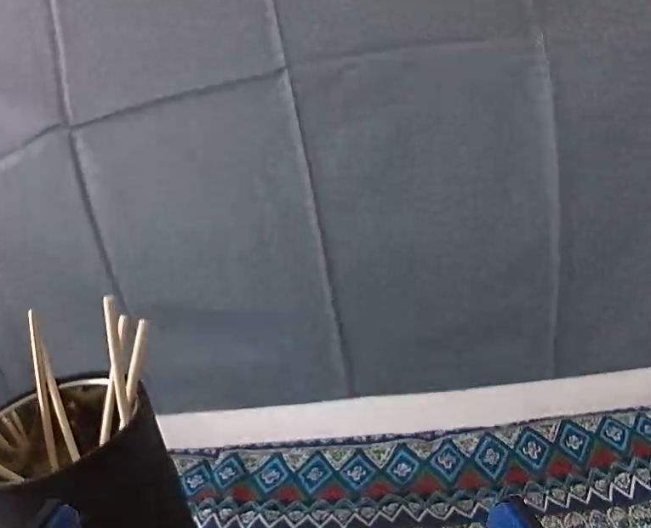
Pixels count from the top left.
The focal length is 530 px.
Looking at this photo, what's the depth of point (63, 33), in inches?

About 16.3 in from the camera.

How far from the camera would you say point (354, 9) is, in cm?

The camera is 39.1 cm from point (354, 9).

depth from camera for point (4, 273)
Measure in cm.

Point (4, 273) sits about 49.0 cm away.

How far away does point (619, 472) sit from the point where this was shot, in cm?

I'd estimate 33.0 cm.

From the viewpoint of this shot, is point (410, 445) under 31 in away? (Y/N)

Y.

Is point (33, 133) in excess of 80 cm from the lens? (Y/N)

N.

